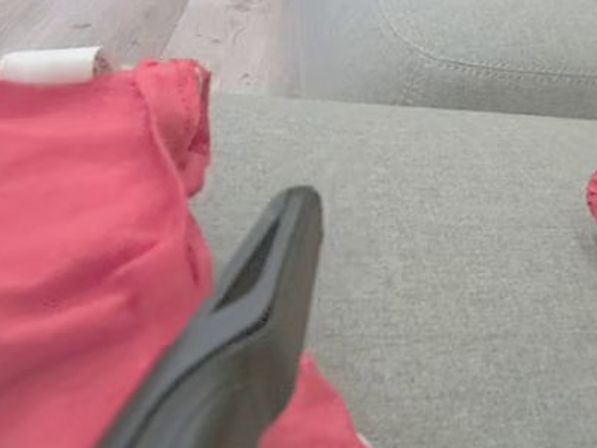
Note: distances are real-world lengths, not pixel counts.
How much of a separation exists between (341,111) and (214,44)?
98.8 cm

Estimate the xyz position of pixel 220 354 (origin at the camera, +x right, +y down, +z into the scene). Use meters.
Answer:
(-0.008, 0.014, 0.083)

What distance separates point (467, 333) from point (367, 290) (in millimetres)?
36

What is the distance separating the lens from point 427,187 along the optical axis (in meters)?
0.302

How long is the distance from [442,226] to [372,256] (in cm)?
3.6

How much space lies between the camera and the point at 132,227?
16.5cm

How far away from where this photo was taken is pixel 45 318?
0.491 feet

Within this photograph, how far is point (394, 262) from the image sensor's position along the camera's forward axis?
25.7 centimetres

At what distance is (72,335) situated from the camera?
0.485 feet

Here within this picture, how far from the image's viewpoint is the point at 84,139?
0.610ft

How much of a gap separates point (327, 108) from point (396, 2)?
29.3cm

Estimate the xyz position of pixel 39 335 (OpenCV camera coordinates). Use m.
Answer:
(-0.045, 0.019, 0.146)

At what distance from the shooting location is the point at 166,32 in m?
1.328

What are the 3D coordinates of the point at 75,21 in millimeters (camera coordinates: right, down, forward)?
(-377, -351, 1337)

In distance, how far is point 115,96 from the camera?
200 mm

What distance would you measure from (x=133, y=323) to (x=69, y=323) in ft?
0.039

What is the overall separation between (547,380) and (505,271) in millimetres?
51

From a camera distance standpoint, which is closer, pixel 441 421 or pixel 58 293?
pixel 58 293

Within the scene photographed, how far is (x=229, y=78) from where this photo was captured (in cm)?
119.8
